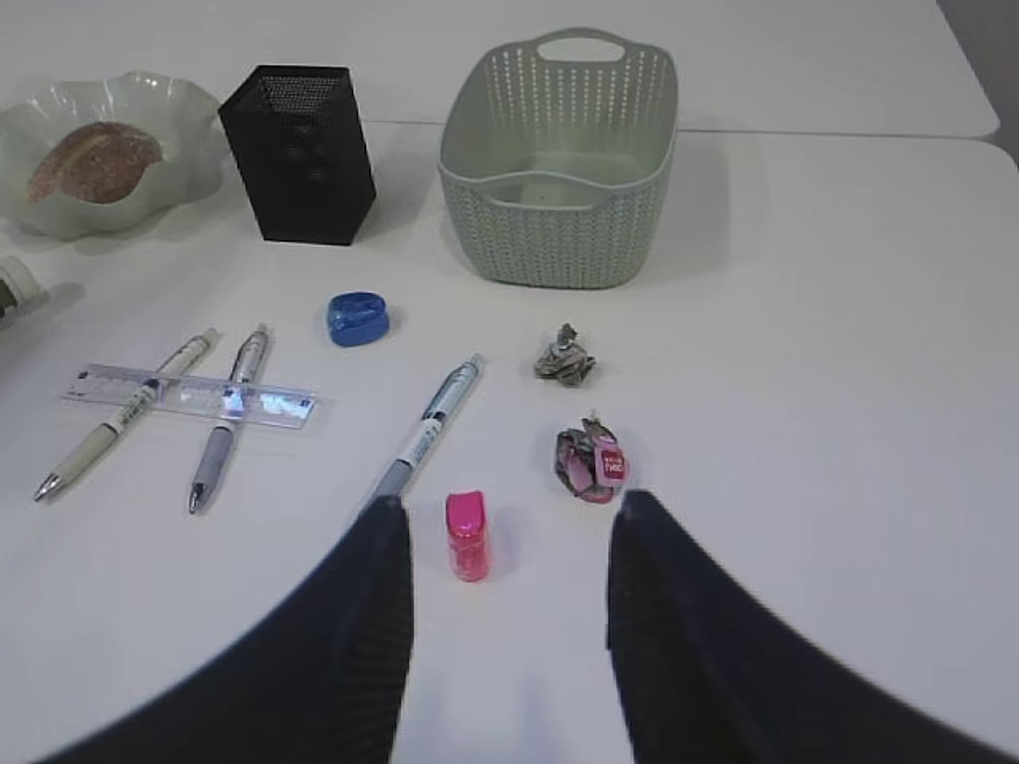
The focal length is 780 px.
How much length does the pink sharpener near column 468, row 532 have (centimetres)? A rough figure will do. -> around 4 centimetres
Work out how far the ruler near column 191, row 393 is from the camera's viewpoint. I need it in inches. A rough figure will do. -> Roughly 19 inches.
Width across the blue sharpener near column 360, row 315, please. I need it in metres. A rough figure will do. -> I'd put it at 0.04 metres.
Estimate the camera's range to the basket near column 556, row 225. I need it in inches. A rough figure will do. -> The basket near column 556, row 225 sits about 20 inches away.
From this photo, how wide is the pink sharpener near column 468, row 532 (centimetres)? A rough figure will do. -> It's about 2 centimetres across.
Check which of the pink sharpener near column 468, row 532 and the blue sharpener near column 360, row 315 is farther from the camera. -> It would be the blue sharpener.
